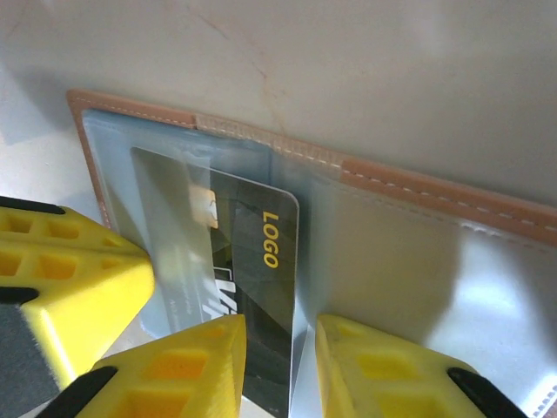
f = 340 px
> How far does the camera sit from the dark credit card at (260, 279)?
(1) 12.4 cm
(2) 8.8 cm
(2) 8.8 cm
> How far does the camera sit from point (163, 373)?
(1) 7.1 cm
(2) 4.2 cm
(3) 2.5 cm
(1) 7.1 cm
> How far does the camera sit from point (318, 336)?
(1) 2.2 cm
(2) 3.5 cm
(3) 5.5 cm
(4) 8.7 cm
(4) 8.7 cm
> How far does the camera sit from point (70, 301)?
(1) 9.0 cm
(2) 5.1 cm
(1) 9.0 cm
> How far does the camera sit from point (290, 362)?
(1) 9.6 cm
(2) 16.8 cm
(1) 9.6 cm
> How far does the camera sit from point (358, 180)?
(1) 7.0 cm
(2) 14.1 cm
(1) 7.0 cm
